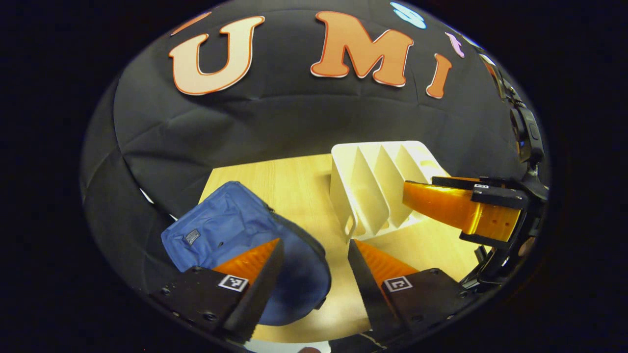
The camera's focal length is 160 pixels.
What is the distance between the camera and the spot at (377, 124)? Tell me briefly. It's roughly 583 mm from the lens.
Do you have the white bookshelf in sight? Yes
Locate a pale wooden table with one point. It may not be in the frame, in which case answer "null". (294, 186)
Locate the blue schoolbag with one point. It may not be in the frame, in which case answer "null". (230, 230)
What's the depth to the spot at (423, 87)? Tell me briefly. It's about 427 mm away.
